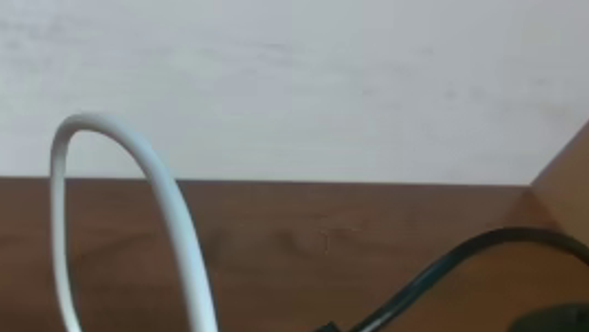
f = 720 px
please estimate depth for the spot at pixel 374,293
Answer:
68.6 cm
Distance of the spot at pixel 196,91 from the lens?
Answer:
60.0 cm
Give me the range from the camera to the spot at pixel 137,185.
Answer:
63.6 cm
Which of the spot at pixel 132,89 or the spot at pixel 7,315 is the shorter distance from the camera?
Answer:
The spot at pixel 7,315
